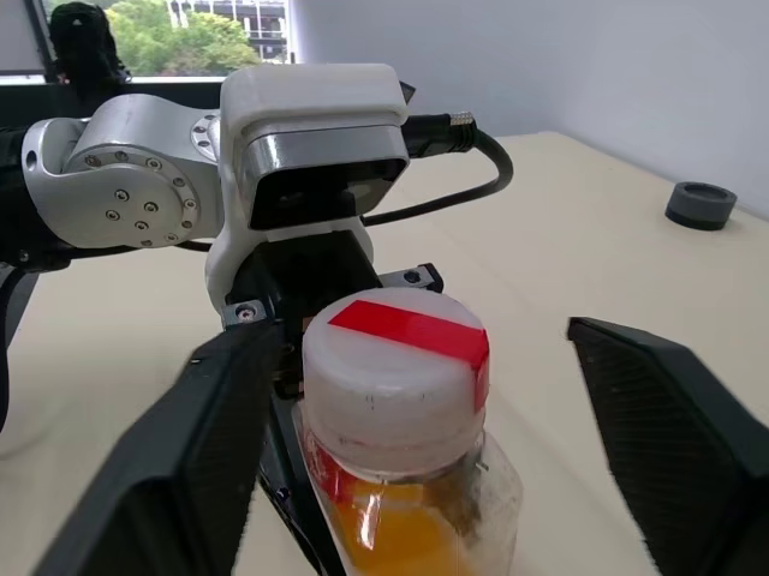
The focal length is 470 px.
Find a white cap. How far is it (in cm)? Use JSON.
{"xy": [397, 375], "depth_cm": 8.9}
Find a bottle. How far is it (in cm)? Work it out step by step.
Location: (417, 491)
Edge pixels: (305, 463), (483, 422)
Span in the image = sqrt((483 - 305)**2 + (463 - 422)**2) = 183 px
Physical span ~ 4.1 cm
Distance = focal length * physical span / span in the image = 470 * 4.1 / 183 = 10.5 cm
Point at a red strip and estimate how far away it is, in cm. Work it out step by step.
Location: (441, 336)
Edge pixels: (360, 300), (487, 374)
Span in the image = sqrt((487 - 360)**2 + (374 - 300)**2) = 147 px
Physical span ~ 3.3 cm
Distance = focal length * physical span / span in the image = 470 * 3.3 / 147 = 10.6 cm
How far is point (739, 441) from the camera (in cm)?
6.1
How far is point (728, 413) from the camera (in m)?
0.06
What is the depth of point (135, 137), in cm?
19.0
